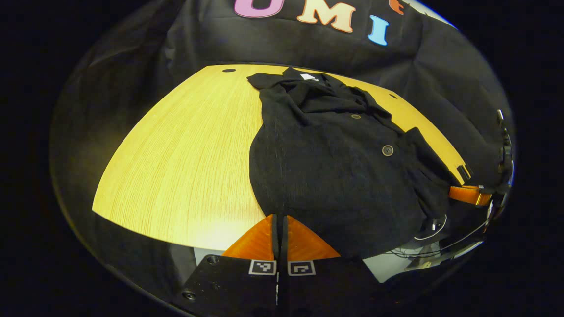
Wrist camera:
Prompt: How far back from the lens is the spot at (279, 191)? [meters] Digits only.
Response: 0.17

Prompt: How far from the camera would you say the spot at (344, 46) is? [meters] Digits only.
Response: 0.61

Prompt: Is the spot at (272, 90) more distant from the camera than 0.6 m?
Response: no

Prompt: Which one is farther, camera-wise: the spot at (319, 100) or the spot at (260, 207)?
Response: spot at (319, 100)

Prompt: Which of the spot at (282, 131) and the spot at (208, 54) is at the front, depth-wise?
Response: spot at (282, 131)

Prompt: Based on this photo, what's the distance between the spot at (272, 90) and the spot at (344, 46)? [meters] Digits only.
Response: 0.72

